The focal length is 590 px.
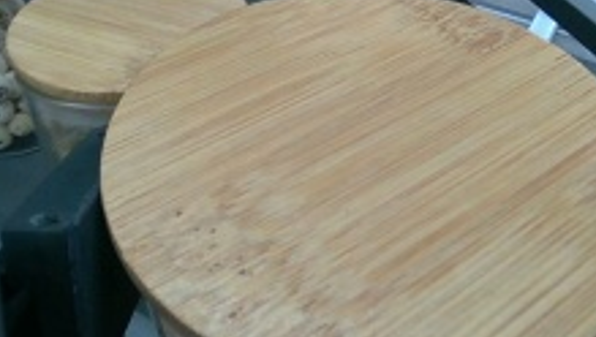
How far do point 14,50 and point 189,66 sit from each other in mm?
90

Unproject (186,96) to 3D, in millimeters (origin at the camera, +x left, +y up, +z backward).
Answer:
(15, 10, -82)

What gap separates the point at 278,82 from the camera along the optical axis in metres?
0.084

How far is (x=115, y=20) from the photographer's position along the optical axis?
0.164 m

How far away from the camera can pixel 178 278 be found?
0.063 meters

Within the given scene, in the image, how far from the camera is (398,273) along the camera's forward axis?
6.4 cm

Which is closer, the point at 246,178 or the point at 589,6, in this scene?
the point at 246,178

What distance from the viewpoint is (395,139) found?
0.076m

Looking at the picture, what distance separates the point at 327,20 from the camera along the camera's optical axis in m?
0.094

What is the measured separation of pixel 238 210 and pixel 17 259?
26mm

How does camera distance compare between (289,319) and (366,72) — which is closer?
(289,319)

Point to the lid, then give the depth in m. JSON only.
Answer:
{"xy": [379, 188], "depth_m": 0.071}

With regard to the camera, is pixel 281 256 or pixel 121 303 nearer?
pixel 281 256

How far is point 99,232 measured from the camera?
0.076 m

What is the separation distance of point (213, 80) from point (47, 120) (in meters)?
0.091

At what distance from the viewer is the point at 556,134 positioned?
7.7 centimetres

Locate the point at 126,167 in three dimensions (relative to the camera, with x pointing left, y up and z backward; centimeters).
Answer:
(2.1, 0.0, -7.3)
